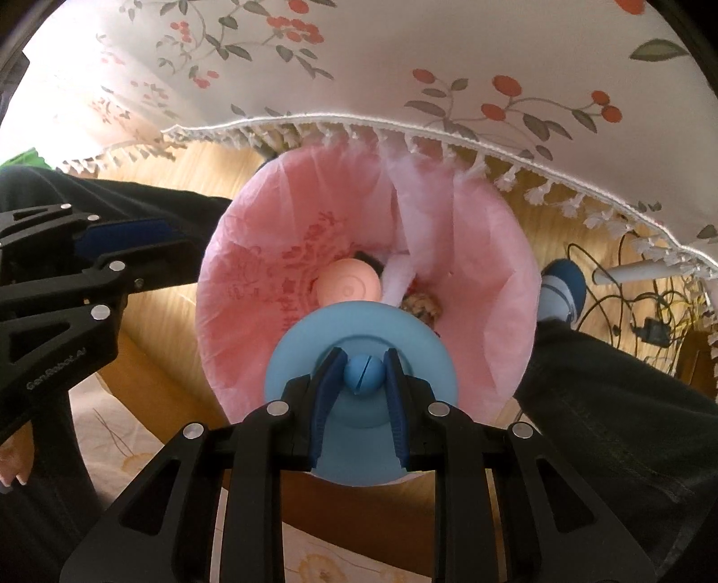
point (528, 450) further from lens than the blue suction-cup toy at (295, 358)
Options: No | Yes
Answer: No
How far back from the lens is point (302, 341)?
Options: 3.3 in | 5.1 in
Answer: 5.1 in
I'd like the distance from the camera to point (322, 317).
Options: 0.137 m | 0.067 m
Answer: 0.137 m
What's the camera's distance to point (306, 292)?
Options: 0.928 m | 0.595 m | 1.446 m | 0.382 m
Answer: 0.382 m
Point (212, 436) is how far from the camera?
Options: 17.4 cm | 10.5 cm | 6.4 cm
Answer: 6.4 cm
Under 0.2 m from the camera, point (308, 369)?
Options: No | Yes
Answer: Yes
